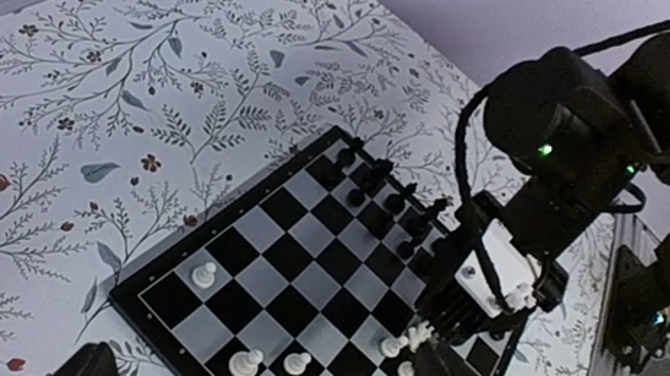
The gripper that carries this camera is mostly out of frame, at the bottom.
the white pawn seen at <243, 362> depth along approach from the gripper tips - 13.2 centimeters.
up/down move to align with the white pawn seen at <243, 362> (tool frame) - Down by 17.6 centimeters.
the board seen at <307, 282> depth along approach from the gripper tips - 21.2 centimeters.
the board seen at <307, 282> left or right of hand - Right.
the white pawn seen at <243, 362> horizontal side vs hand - Left.
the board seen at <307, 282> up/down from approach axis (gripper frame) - Down by 18.1 centimeters.
